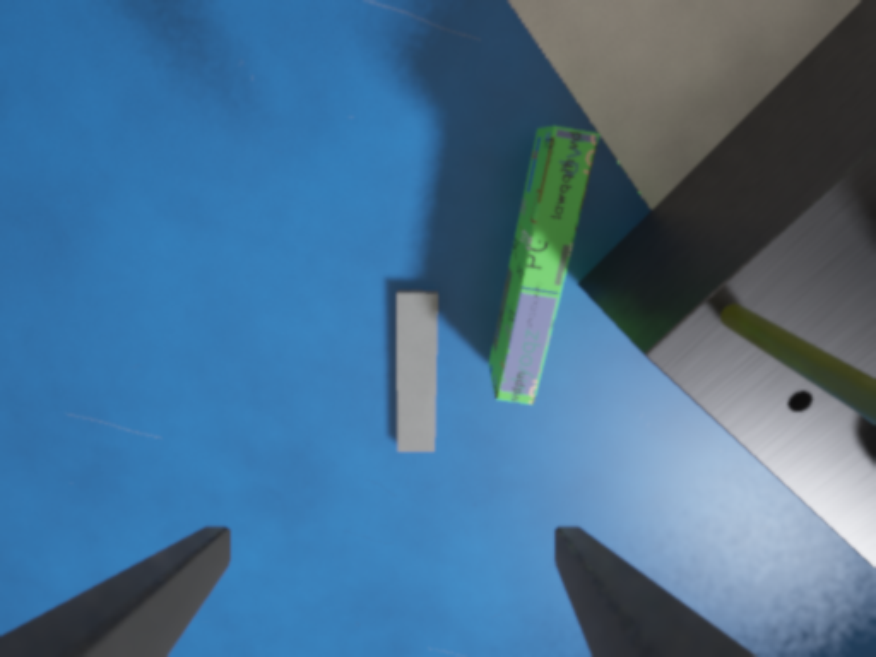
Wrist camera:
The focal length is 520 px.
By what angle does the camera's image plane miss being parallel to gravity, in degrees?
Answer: 70°
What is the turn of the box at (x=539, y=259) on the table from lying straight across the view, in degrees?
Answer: 81°
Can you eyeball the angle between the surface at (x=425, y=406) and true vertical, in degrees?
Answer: 89°
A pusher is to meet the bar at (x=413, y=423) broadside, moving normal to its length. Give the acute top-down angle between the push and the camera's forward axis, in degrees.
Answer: 89°
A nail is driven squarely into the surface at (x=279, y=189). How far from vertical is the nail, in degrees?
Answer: 0°
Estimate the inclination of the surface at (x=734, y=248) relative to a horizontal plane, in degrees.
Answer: 90°
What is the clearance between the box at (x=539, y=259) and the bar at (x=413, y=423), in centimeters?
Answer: 2 cm
